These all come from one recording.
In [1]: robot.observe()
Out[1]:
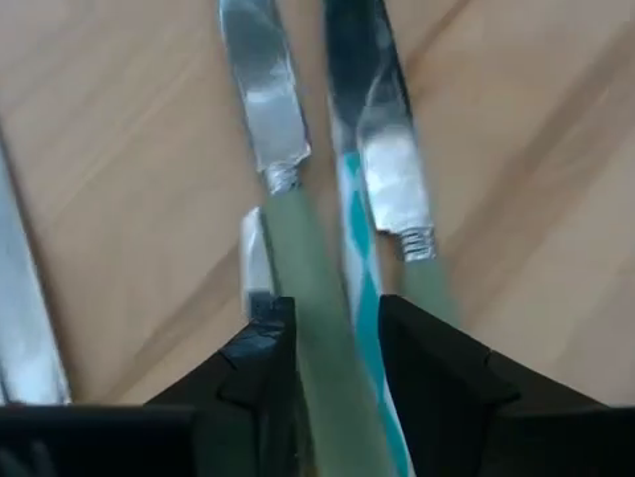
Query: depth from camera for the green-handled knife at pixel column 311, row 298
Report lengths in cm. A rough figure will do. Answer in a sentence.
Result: The depth is 12 cm.
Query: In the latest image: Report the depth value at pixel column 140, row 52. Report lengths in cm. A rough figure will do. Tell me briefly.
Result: 13 cm, roughly.
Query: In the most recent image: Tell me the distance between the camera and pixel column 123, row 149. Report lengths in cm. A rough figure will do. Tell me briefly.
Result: 13 cm or so.
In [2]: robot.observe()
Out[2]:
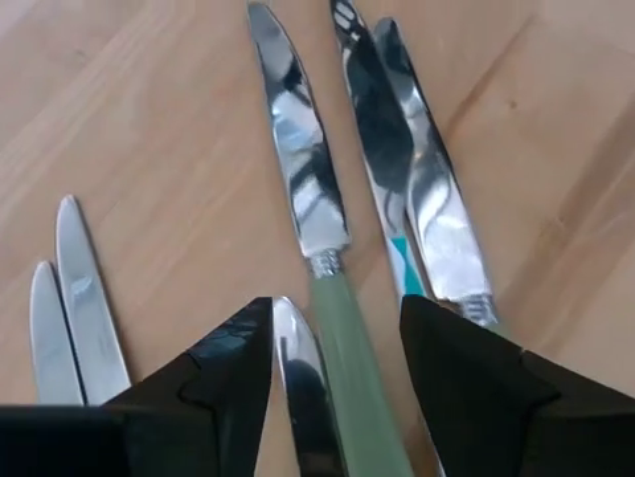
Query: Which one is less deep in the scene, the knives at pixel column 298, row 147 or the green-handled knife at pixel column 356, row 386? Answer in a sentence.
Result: The green-handled knife is closer.
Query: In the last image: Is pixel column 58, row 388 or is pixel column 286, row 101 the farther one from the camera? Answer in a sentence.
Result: Pixel column 286, row 101 is farther.
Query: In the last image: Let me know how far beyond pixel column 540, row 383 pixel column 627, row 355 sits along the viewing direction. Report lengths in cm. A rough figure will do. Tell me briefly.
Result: Something like 7 cm.
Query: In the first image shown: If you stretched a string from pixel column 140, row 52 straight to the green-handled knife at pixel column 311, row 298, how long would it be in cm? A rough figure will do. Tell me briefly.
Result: About 9 cm apart.
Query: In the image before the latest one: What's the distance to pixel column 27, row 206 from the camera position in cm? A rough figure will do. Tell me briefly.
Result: Roughly 12 cm from the viewpoint.
